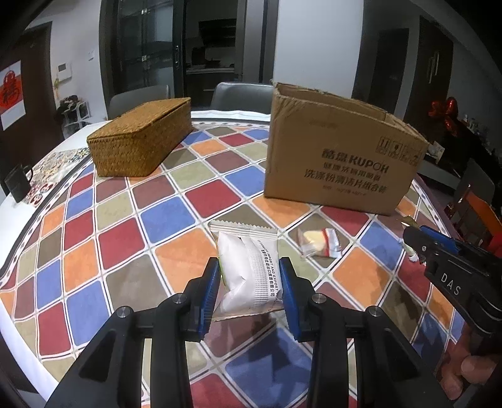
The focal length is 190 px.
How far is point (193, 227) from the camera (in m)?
0.242
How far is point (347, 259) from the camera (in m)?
0.214
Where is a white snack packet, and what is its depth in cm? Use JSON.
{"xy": [248, 255], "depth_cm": 10.3}
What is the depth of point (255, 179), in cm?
32.4
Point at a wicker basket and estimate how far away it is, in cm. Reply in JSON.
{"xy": [131, 145], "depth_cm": 27.3}
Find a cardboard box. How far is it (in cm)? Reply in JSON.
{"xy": [337, 150], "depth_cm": 21.1}
